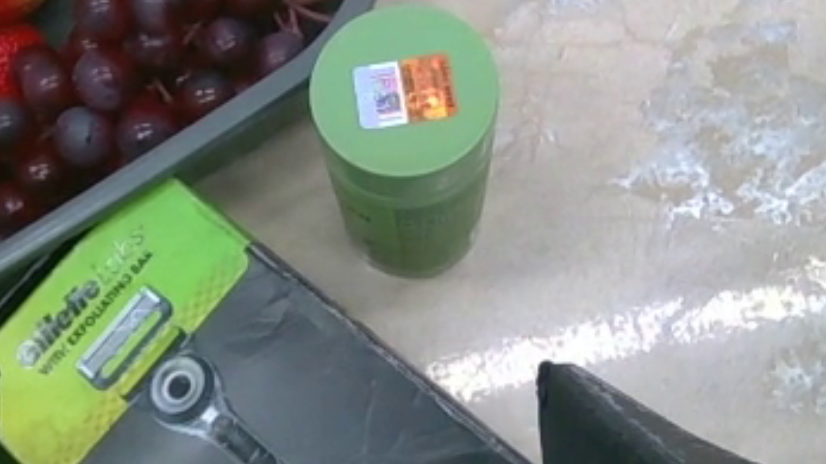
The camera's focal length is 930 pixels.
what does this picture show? a green lidded container stands on a worn, shiny surface beside a gillette labs razor box and a grey-edged tray of dark grapes.
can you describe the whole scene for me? a green cylindrical container with a shiny sticker on its lid sits on a pale, scuffed surface. to the left is a black and lime green gillette labs box with a razor pictured on it, and above that a grey-rimmed tray holds dark grapes and something red. a dark shape, probably part of the gripper, pokes in at the bottom edge.
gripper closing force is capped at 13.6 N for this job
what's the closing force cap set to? 13.6 N
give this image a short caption green container, razor box and grapes
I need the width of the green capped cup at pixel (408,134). 4.7 cm.
